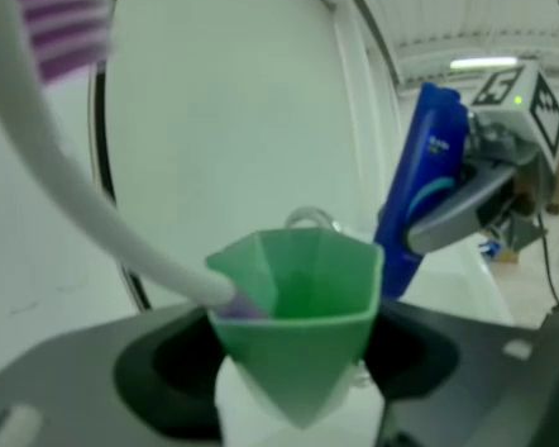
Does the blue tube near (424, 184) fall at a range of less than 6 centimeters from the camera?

Nope.

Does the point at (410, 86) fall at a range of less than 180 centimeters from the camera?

Nope.

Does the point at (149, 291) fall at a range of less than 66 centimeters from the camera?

Yep.

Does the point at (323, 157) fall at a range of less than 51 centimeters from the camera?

Nope.

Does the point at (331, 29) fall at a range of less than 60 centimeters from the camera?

Nope.

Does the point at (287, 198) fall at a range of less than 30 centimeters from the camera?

Nope.

